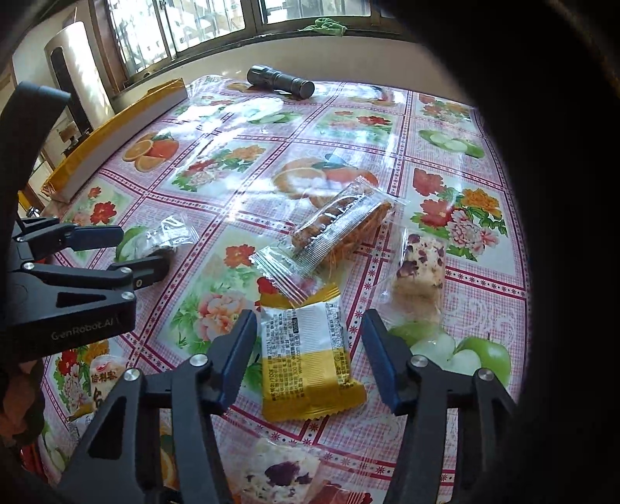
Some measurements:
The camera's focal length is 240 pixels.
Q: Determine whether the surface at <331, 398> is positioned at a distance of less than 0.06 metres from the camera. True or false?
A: False.
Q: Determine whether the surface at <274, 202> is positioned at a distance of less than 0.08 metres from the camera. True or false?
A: False.
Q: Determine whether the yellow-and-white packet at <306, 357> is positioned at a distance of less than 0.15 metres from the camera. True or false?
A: True.
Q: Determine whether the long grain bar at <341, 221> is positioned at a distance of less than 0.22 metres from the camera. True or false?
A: True.
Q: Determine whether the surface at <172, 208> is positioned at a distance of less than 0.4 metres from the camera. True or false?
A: True.
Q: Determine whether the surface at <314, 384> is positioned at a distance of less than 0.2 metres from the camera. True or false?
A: True.
